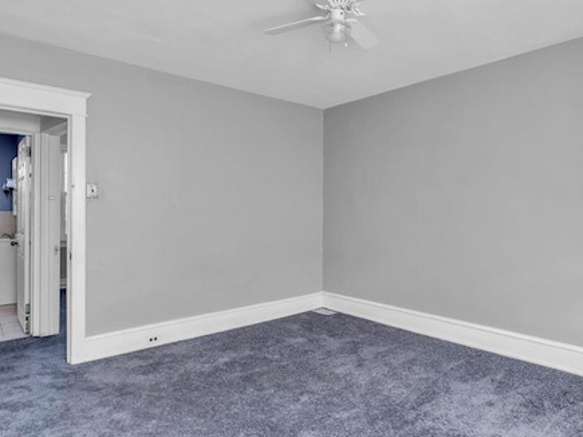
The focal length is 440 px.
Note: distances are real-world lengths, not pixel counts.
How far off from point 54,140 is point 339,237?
320 centimetres

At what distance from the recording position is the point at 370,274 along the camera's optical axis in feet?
16.1

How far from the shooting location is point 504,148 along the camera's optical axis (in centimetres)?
369

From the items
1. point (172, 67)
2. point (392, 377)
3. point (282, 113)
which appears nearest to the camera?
point (392, 377)

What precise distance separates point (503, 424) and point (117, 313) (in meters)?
3.07

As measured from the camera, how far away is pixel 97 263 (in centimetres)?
380

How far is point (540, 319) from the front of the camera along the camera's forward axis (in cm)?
347

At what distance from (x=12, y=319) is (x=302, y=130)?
394 cm

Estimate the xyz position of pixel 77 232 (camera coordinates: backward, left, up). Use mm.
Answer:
(-3687, 1730, -111)

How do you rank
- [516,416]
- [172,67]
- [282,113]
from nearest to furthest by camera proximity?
[516,416] < [172,67] < [282,113]

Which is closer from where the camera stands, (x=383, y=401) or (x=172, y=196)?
(x=383, y=401)

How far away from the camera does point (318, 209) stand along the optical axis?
17.8ft

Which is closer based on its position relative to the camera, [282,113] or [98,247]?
[98,247]

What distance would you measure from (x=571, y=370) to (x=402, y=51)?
2.79m

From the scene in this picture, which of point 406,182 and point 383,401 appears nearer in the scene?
point 383,401

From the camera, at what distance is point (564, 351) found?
3312 mm

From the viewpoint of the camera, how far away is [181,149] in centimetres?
426

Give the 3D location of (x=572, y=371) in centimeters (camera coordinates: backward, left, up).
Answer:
(-325, -213, -116)

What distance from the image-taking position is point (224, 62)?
3854 millimetres

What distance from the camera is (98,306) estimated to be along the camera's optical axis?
3800 millimetres

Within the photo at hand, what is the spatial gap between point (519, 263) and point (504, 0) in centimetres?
206

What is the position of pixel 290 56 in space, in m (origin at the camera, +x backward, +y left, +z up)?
(-3.68, 0.01, 1.35)

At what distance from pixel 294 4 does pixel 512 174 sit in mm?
2276
